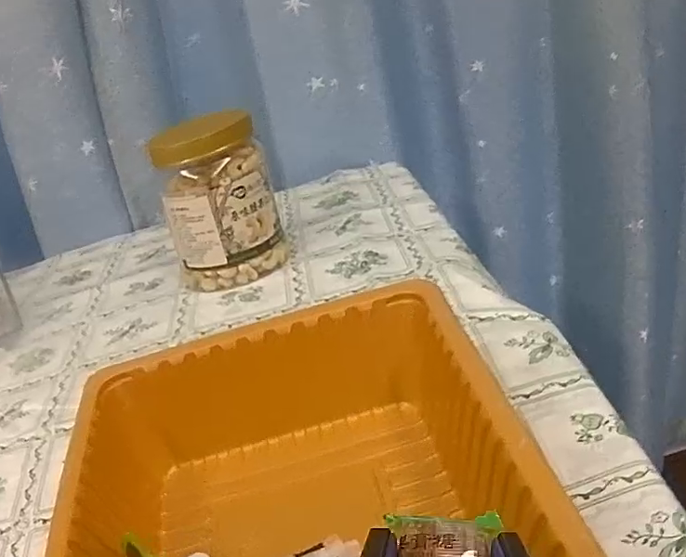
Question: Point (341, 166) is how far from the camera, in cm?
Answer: Approx. 85.0 cm.

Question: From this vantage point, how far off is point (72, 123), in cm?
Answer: Approx. 77.8 cm.

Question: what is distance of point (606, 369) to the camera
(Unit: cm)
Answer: Approx. 104.8 cm.

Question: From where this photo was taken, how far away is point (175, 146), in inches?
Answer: Approx. 22.4 in.

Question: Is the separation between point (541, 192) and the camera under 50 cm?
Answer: No.

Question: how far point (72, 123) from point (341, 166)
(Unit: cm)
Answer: Approx. 33.3 cm.

